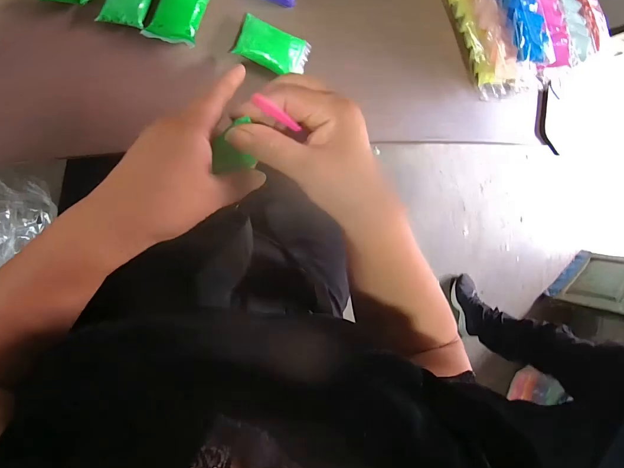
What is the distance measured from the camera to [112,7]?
0.845ft

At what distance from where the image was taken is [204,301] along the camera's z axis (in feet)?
0.934

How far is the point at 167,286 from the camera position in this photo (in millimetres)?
273

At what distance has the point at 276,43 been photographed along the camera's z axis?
0.325 meters

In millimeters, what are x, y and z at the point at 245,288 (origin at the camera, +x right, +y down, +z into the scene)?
(-57, 48, 313)

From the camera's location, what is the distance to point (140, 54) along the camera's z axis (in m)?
0.292

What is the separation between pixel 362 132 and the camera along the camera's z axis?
250 mm

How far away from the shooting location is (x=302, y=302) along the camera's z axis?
34.2cm

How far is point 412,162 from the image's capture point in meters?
1.208

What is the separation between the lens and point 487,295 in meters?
1.484
